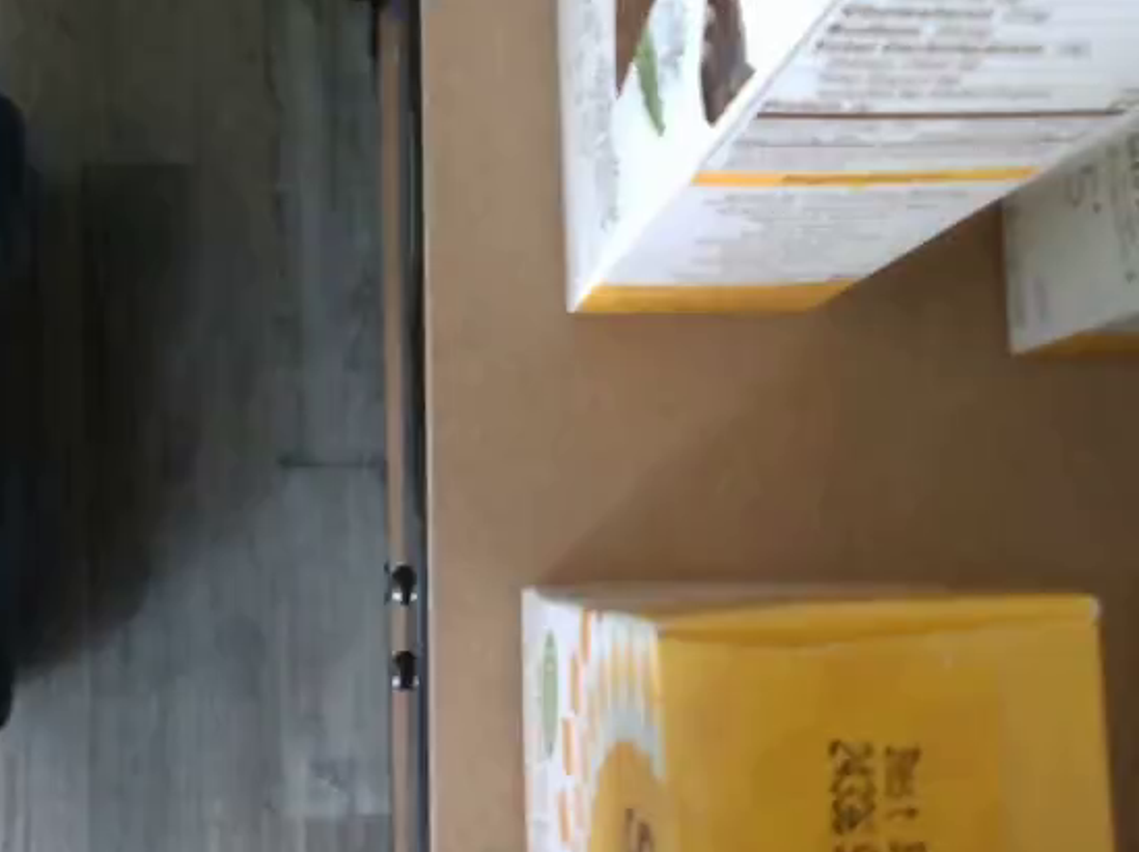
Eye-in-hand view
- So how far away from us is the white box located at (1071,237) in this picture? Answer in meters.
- 0.243m
